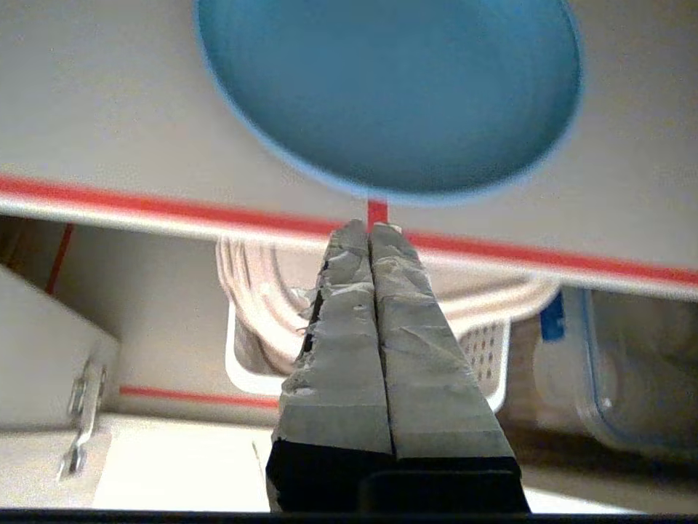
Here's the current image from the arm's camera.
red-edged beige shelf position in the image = <81, 124>
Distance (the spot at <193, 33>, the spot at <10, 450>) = 31.8 cm
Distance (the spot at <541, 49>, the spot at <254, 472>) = 58.5 cm
